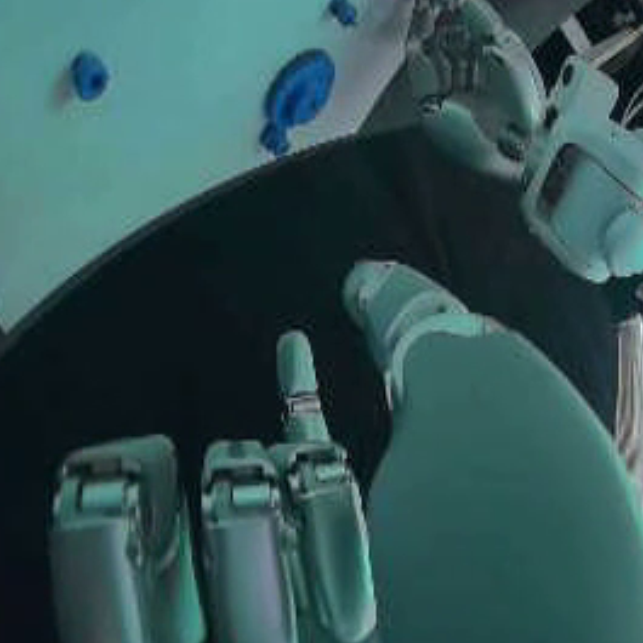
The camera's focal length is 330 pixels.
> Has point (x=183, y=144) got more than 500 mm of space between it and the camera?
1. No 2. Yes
1. No
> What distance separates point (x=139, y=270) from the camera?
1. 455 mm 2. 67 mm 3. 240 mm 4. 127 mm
3. 240 mm
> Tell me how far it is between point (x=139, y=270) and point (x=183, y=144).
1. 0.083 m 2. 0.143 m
1. 0.083 m
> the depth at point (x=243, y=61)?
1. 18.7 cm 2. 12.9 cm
1. 18.7 cm
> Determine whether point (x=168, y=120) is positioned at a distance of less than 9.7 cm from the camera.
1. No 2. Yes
1. No
